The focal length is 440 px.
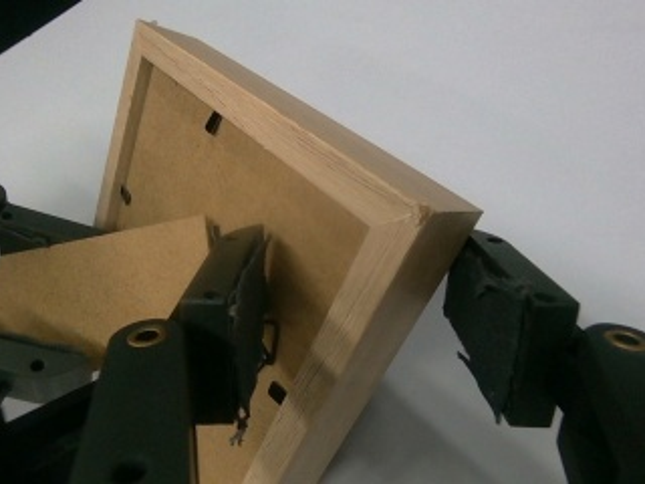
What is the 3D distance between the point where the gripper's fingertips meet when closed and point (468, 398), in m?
0.07

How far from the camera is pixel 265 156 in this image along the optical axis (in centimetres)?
9.9

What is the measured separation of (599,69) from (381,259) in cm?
20.4

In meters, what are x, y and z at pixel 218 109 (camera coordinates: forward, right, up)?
(0.103, -0.025, 0.031)

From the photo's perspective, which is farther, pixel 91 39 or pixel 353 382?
pixel 91 39

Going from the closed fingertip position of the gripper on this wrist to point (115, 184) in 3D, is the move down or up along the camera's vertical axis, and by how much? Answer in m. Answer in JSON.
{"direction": "up", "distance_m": 0.027}

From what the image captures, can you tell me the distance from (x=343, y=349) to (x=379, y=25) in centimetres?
25.2

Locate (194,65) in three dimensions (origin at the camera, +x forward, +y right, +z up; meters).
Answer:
(0.109, -0.032, 0.044)

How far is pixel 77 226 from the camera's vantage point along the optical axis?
140 millimetres

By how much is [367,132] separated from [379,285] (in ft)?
0.54

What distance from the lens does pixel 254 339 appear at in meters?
0.08

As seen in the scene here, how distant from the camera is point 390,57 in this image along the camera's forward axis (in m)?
0.26

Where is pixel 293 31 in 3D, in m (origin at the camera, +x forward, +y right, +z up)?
(0.297, -0.020, 0.143)

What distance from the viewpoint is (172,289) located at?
102 millimetres

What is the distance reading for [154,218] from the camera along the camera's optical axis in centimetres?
14.2

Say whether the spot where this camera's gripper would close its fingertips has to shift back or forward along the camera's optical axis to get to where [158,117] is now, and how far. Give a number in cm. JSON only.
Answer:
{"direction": "forward", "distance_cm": 2.5}

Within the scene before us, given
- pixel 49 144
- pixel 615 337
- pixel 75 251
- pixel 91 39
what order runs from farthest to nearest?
pixel 91 39 > pixel 49 144 > pixel 75 251 > pixel 615 337

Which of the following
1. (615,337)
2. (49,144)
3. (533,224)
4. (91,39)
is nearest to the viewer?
(615,337)

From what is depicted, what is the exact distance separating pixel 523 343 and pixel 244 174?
69 millimetres

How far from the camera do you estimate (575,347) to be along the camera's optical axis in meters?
0.07

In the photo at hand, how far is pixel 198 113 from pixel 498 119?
5.94 inches

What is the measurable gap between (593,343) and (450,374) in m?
0.10

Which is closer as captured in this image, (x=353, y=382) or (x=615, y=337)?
(x=615, y=337)

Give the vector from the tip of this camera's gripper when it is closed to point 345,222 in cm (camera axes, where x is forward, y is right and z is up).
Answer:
(-2.5, -0.2, 1.0)

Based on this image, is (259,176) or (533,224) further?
(533,224)

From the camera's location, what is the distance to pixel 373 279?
0.08 metres

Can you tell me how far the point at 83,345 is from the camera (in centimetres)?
11.9
